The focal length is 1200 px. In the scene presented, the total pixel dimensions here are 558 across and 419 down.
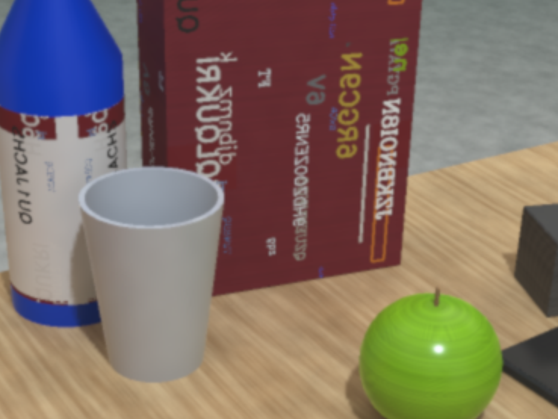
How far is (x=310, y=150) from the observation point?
0.726 m

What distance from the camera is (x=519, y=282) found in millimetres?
768

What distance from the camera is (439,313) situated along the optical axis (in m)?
0.600

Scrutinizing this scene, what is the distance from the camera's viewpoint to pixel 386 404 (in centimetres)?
60.1

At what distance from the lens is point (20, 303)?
717 mm

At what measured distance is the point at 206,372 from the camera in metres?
0.671

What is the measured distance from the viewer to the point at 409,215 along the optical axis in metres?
0.856

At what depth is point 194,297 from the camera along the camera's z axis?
2.108ft

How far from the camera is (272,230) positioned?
741mm
